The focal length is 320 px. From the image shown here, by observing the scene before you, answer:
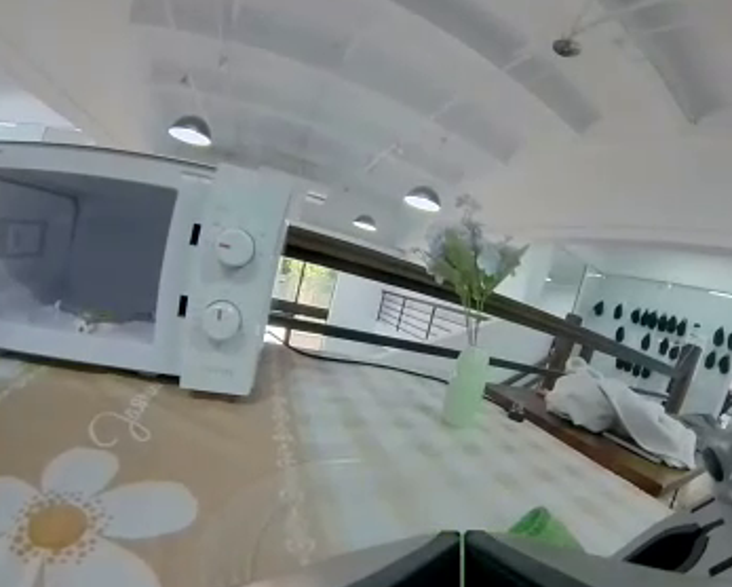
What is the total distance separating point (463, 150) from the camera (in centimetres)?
468.7

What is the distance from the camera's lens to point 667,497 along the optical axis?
13.40 inches

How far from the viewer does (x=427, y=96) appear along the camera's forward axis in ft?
12.950

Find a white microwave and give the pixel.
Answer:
(104,267)

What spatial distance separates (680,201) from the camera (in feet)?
7.000

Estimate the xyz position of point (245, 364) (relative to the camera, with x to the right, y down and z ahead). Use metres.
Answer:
(-0.138, 0.074, 0.364)

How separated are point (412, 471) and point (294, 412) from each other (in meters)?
0.169

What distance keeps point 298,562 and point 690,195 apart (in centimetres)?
367.9

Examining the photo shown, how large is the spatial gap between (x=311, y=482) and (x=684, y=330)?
5095mm

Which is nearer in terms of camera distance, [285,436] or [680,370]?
[285,436]

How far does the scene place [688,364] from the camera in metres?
1.701

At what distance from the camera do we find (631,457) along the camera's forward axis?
0.458 metres

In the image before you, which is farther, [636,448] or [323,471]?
[636,448]

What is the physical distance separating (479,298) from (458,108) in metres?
4.367

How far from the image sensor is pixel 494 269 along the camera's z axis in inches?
16.42

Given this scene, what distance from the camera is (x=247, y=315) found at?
361mm

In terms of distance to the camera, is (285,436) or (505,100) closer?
(285,436)

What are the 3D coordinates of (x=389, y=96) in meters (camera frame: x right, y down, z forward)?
(0.184, -2.596, 4.145)
